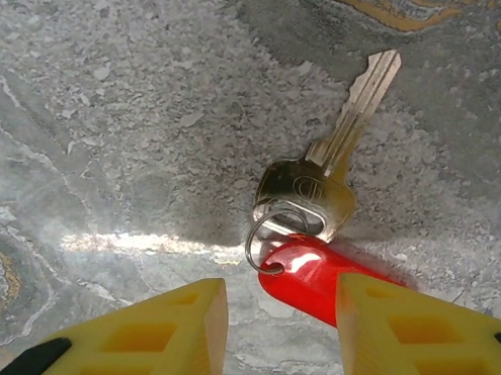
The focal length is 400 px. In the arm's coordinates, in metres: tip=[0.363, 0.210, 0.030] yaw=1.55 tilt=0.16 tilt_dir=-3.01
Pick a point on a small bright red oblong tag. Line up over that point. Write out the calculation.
Small bright red oblong tag: at (314, 274)
Going straight down, the gripper lands at: (281, 264)
Gap right in the image ≈ 0.009 m
Gap up in the image ≈ -0.004 m
Image right, in the arm's axes = (cos(yaw), sin(yaw)) = (cos(1.55), sin(1.55)) = (0.021, 1.000)
Image up, in the arm's axes = (-sin(yaw), cos(yaw)) = (-1.000, 0.021)
Move = gap right × image right + gap up × image up = 0.009 × (0.021, 1.000) + (-0.004) × (-1.000, 0.021) = (0.004, 0.009) m
Target = tip + move = (0.363, 0.210) + (0.004, 0.009) = (0.367, 0.219) m
Distance to move = √(0.004² + 0.009²) = 0.010 m
Lined up before the move (within 0.02 m)? 0.010 < 0.02, so yes
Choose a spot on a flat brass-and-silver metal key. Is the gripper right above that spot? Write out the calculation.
Flat brass-and-silver metal key: at (331, 167)
Going straight down, the gripper lands at: (281, 264)
Gap right in the image ≈ 0.013 m
Gap up in the image ≈ 0.026 m
Image right, in the arm's axes = (cos(yaw), sin(yaw)) = (cos(1.55), sin(1.55)) = (0.021, 1.000)
Image up, in the arm's axes = (-sin(yaw), cos(yaw)) = (-1.000, 0.021)
Move = gap right × image right + gap up × image up = 0.013 × (0.021, 1.000) + 0.026 × (-1.000, 0.021) = (-0.026, 0.014) m
Target = tip + move = (0.363, 0.210) + (-0.026, 0.014) = (0.337, 0.224) m
Distance to move = √((-0.026)² + 0.014²) = 0.030 m
Lined up (within 0.02 m)? 0.030 ≥ 0.02, so no
